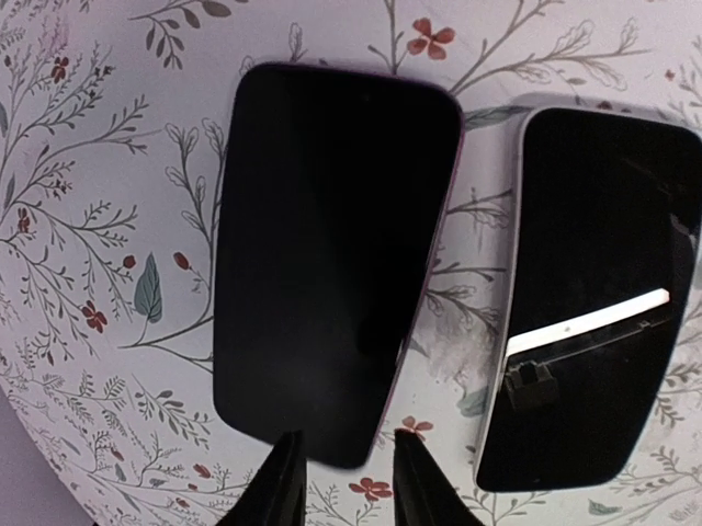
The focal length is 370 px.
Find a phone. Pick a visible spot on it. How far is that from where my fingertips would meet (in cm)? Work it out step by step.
Where the fingertips would meet: pixel (349, 447), depth ≈ 9.4 cm
Phone: pixel (342, 156), depth ≈ 10.4 cm
Forward = object depth − fingertip depth = 10.4 − 9.4 = 1.0 cm
Right of the fingertips ≈ -0.2 cm
Down from the fingertips ≈ -8.1 cm
Total distance = √(forward² + right² + down²) = √(1.0² + (-0.2)² + (-8.1)²) = 8.2 cm
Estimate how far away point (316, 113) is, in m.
0.10
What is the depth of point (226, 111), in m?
0.12
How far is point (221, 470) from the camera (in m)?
0.17
